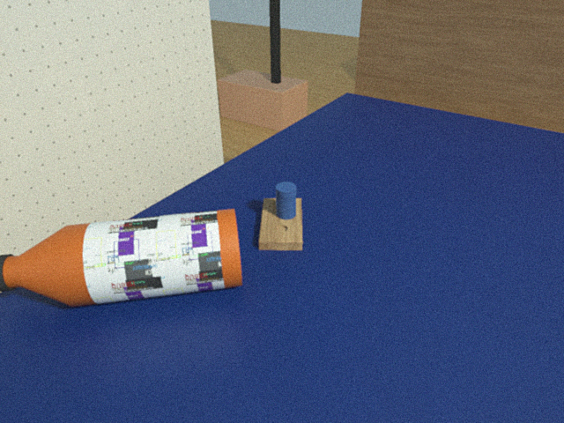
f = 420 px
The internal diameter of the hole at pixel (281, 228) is 1.3 cm.
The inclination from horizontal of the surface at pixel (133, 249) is 41 degrees.
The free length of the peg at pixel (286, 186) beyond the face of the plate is 3.4 cm.
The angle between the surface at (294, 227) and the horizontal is 0 degrees.
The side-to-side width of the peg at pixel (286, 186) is 2.1 cm.
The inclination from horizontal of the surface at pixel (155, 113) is 90 degrees.
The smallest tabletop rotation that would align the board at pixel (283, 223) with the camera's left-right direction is 89 degrees.
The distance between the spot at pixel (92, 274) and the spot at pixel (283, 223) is 19.2 cm.
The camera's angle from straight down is 57 degrees.
